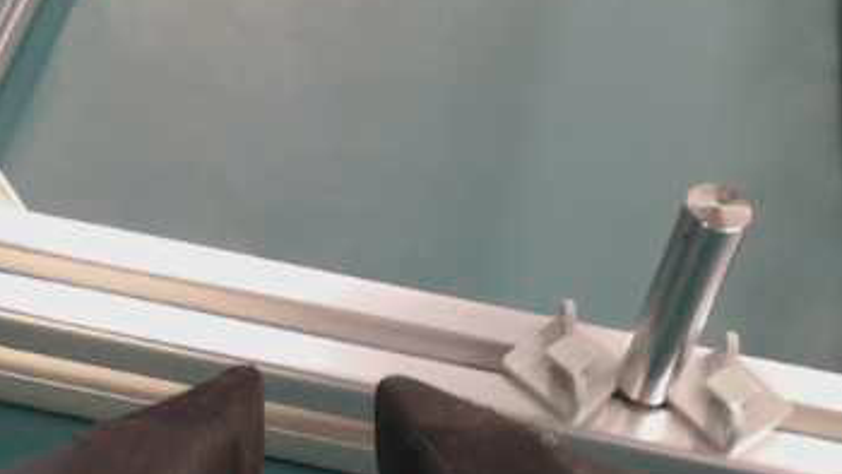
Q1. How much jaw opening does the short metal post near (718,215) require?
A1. roughly 0.4 inches

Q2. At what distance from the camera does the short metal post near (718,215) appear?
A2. It's 10.6 inches away.

